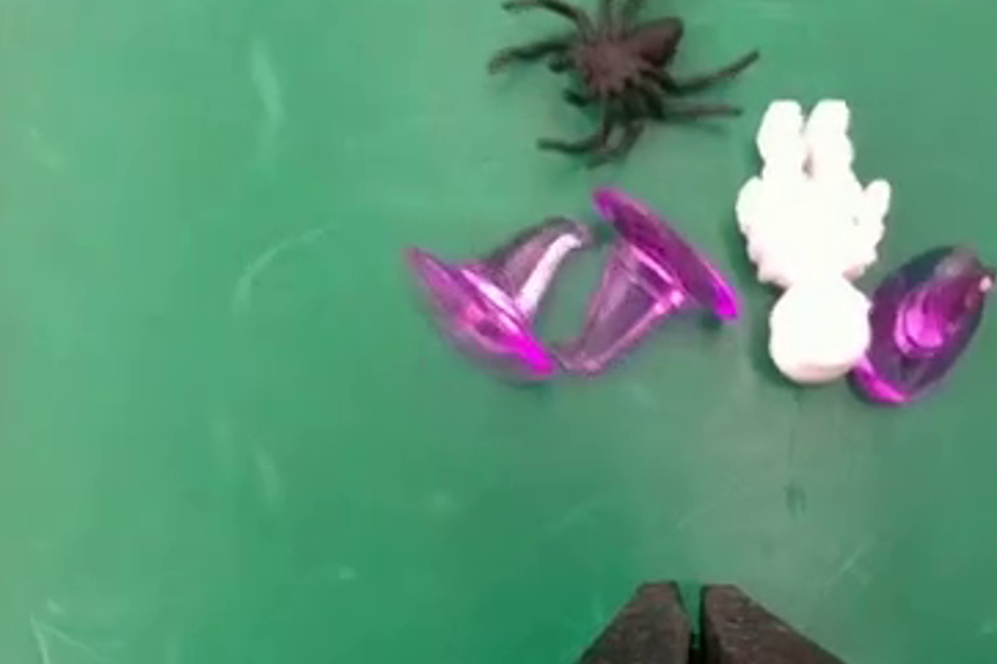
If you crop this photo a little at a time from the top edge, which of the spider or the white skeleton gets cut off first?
The spider

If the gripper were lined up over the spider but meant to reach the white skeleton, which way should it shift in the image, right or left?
Right

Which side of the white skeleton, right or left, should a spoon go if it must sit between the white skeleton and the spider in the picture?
Left

